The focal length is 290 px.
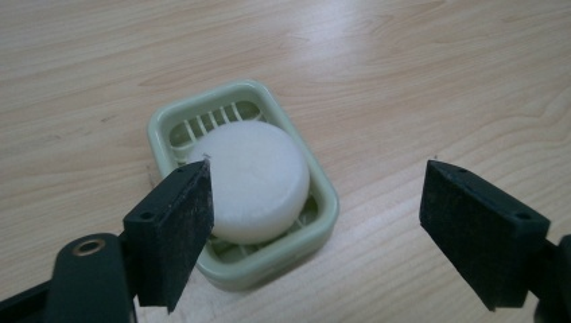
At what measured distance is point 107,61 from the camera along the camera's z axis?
25.0 cm

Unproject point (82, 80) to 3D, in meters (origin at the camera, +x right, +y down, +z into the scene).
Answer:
(-0.167, -0.067, 0.238)

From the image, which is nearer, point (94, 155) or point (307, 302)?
point (307, 302)

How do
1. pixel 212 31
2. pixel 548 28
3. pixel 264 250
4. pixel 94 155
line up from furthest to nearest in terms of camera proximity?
pixel 548 28 → pixel 212 31 → pixel 94 155 → pixel 264 250

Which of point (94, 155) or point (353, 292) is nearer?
point (353, 292)

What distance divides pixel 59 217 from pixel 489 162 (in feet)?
0.98

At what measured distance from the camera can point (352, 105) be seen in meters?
0.24

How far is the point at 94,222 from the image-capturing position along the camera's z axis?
18.2 centimetres

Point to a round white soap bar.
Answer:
[252, 182]

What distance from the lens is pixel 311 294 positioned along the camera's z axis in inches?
6.61

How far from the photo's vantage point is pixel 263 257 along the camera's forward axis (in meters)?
0.14

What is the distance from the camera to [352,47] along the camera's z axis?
0.27 m

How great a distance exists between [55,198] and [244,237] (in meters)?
0.13

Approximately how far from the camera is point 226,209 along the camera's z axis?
0.492 feet

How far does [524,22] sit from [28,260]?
0.47 metres

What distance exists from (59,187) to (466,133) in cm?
29.8

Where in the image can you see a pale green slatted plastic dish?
[323, 222]

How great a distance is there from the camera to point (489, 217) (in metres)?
0.07

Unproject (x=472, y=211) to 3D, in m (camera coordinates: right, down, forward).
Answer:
(0.048, 0.013, 0.074)
